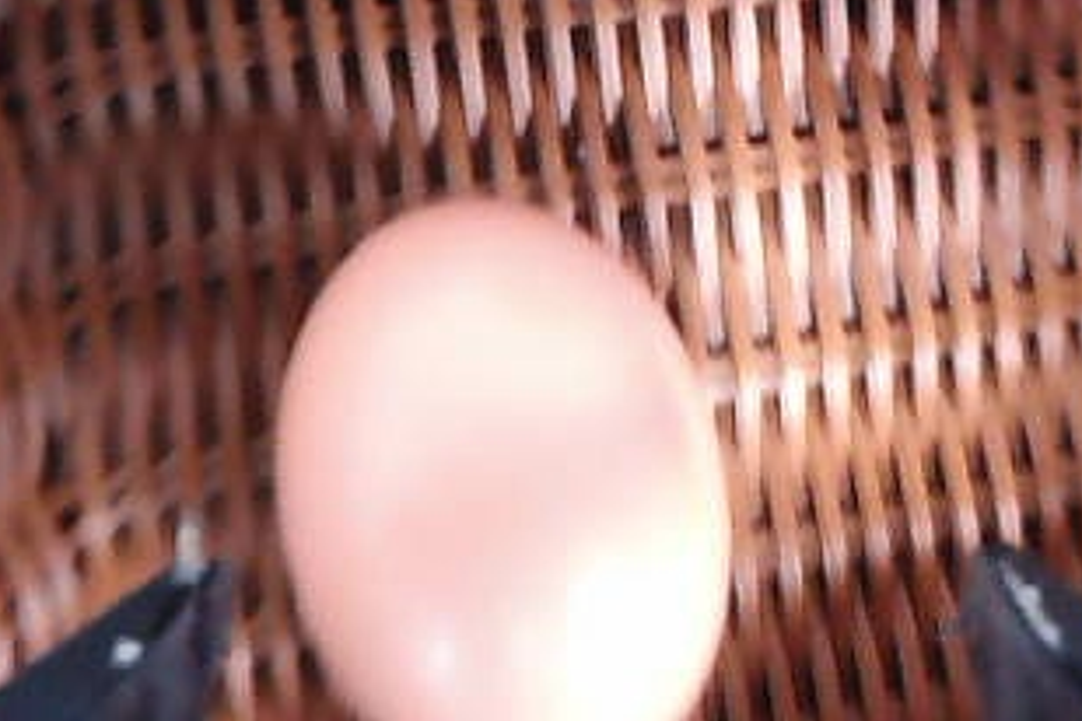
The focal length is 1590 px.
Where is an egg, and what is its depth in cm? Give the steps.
Location: (502, 463)
Opposite edges: (284, 532), (722, 483)
Size in the image = √((722 - 284)² + (532 - 483)²) = 441 px
Actual size ≈ 4.2 cm
Distance from the camera = focal length · actual size / size in the image = 1590 · 4.2 / 441 = 15.1 cm
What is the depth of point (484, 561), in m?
0.142
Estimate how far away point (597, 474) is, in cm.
14.3
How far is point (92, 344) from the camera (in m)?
0.176
